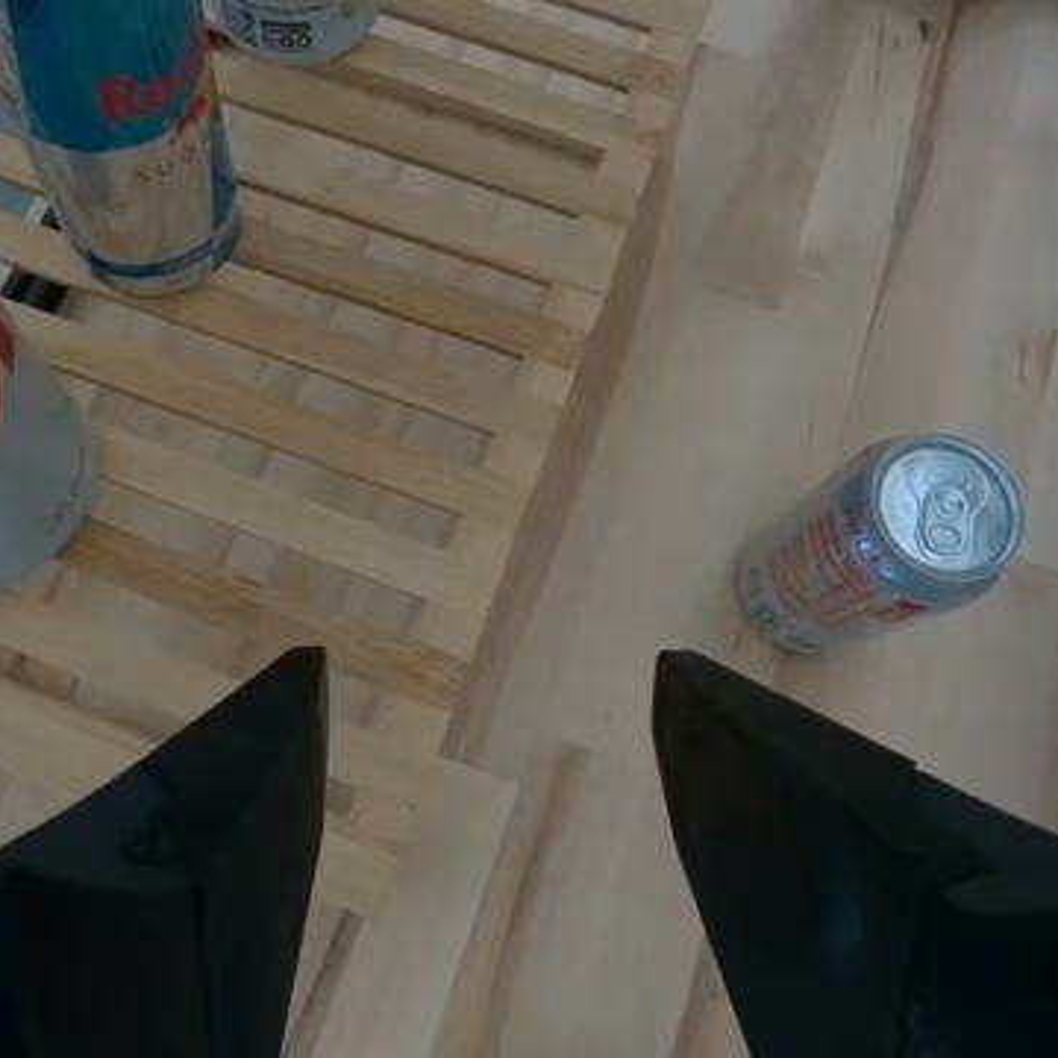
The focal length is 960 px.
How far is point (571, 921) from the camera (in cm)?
40.0
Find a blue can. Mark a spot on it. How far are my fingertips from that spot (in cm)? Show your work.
Where the fingertips would meet: pixel (515, 705), depth ≈ 11.0 cm
Blue can: pixel (98, 63), depth ≈ 20.1 cm
Forward = object depth − fingertip depth = 20.1 − 11.0 = 9.1 cm
Right of the fingertips ≈ -8.0 cm
Down from the fingertips ≈ -12.0 cm
Total distance = √(forward² + right² + down²) = √(9.1² + (-8.0)² + (-12.0)²) = 17.1 cm
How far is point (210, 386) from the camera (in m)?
0.279
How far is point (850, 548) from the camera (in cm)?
34.1
